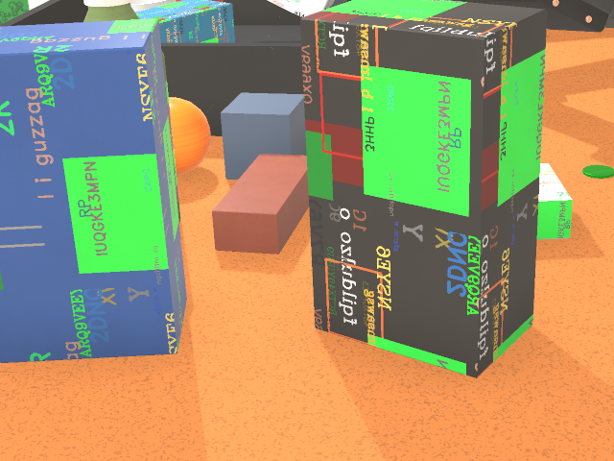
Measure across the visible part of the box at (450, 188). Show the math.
Physical size ≈ 11.3 cm
Endpoints: (308, 182), (538, 192)
Size in pixels = √((538 − 308)² + (192 − 182)²) = 230 px
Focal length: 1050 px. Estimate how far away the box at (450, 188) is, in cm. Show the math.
Depth = focal length × physical size / size in pixels = 1050 × 11.3 / 230 = 51.6 cm
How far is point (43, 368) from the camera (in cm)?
53.6
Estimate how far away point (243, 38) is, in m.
1.165
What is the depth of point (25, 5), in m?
3.267
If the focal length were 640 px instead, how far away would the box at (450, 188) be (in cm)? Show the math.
Depth = focal length × physical size / size in pixels = 640 × 11.3 / 230 = 31.4 cm
